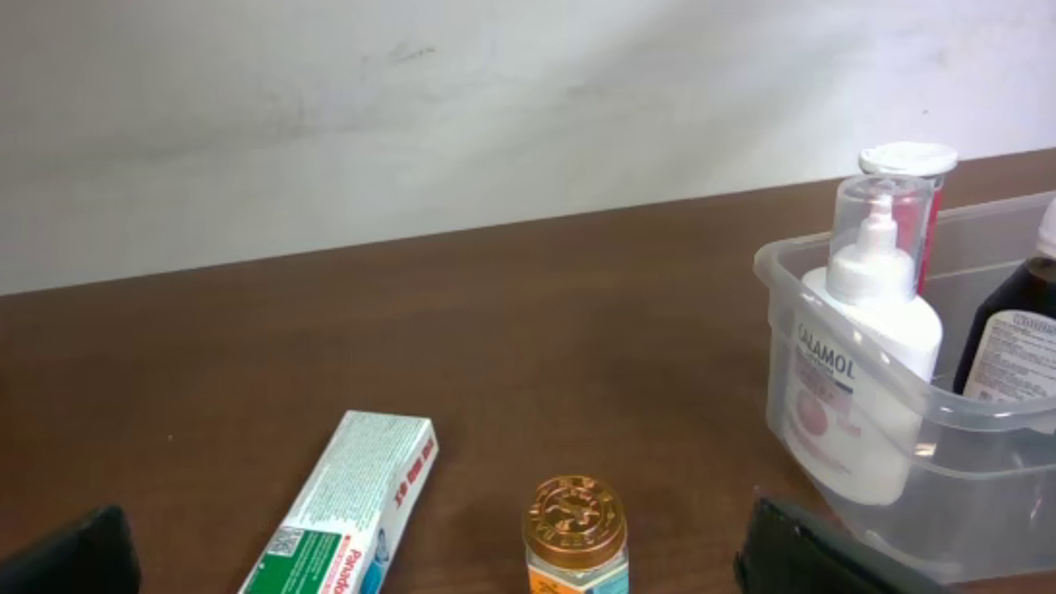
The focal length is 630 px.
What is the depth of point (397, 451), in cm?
32.1
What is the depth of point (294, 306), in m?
0.545
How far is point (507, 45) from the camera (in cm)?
54.8
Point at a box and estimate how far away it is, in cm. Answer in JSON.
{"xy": [341, 525], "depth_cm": 28.4}
